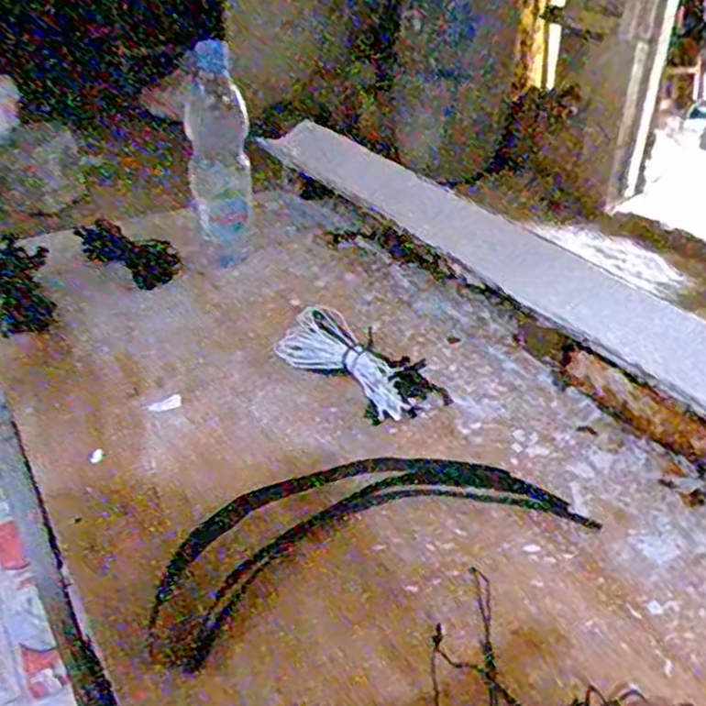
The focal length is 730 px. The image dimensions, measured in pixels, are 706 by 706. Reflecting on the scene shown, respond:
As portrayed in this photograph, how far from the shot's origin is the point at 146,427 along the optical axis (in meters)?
0.61

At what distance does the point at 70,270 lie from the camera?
0.77 metres

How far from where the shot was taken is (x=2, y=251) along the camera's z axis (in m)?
0.76

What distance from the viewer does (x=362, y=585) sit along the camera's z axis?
1.607 ft

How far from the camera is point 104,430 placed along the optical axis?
606mm

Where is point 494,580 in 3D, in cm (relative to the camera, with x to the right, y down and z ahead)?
(9.6, 15.5, 49.2)

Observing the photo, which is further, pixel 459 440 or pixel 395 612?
pixel 459 440

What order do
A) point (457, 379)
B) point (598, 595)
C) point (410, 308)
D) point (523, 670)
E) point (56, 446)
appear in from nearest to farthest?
point (523, 670) → point (598, 595) → point (56, 446) → point (457, 379) → point (410, 308)

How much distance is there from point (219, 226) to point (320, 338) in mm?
272

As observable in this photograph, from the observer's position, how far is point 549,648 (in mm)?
453

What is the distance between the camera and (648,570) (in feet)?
1.66

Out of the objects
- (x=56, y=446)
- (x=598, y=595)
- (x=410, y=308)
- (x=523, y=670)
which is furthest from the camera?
(x=410, y=308)

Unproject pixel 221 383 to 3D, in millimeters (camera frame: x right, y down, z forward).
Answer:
(-118, 28, 653)

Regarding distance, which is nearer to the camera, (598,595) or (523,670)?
(523,670)

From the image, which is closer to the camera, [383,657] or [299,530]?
[383,657]

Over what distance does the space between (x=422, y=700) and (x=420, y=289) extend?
0.48 metres

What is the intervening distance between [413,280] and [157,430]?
1.160ft

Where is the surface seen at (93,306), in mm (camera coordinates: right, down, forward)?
(-271, -48, 755)

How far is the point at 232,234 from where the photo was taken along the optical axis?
858mm

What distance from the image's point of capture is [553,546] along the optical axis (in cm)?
51.8

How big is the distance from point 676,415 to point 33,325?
2.005 ft

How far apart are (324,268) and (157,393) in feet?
0.94

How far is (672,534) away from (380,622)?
22.9 cm
